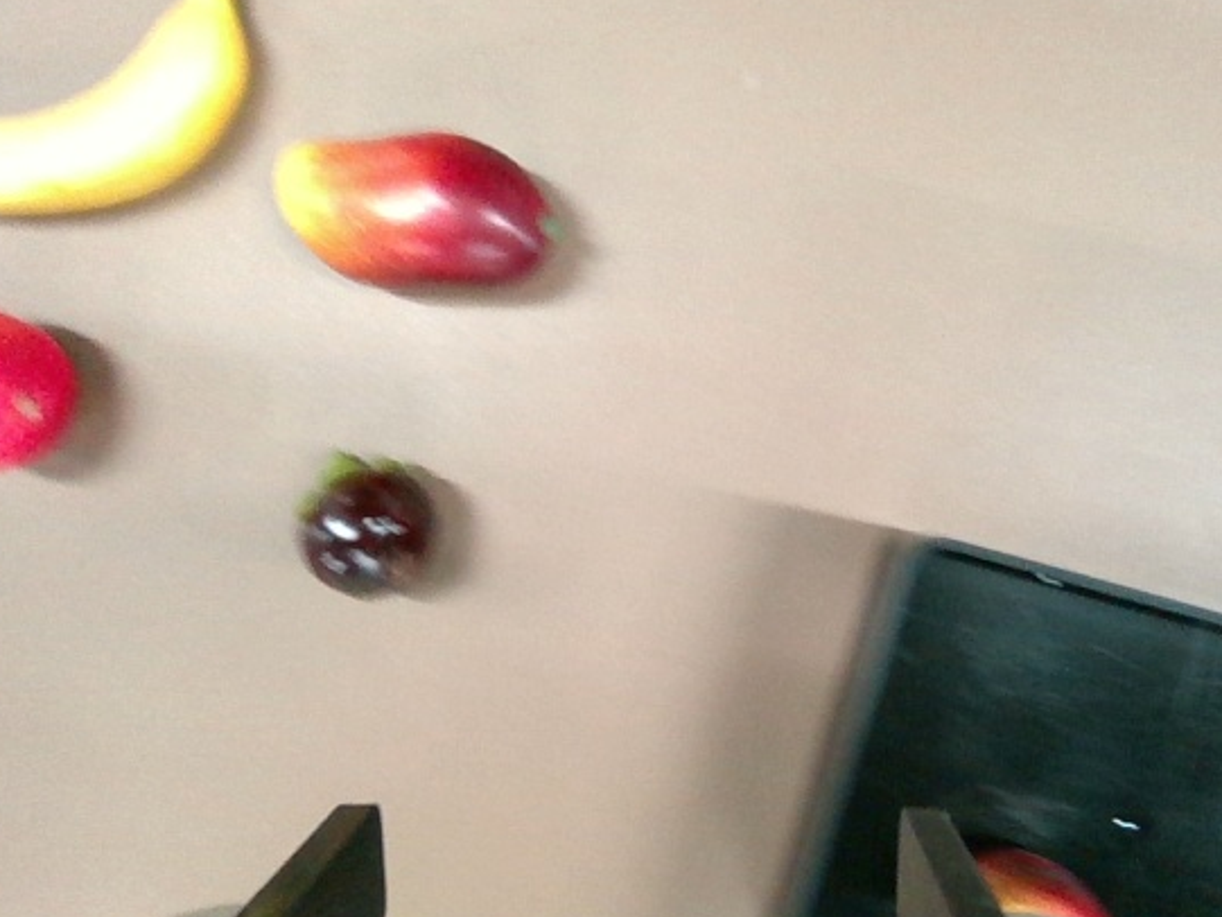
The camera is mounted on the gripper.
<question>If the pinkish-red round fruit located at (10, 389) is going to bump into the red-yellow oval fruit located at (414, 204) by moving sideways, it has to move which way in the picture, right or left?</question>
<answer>right</answer>
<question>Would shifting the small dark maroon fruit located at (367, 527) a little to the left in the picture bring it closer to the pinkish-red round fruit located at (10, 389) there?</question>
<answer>yes</answer>
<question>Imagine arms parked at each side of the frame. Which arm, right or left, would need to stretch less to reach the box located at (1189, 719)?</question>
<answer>right</answer>
